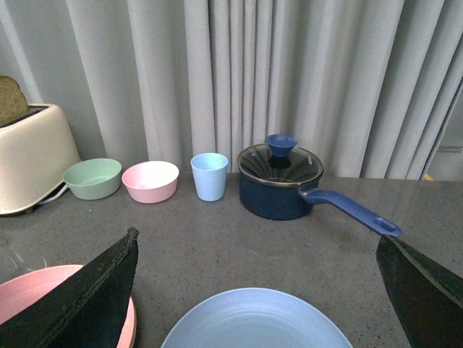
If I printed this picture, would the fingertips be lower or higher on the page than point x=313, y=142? Lower.
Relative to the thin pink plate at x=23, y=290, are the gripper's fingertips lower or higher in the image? Higher.
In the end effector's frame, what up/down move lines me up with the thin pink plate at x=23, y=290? 24.9 centimetres down.
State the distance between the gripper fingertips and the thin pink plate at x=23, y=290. Approximately 41.7 centimetres.
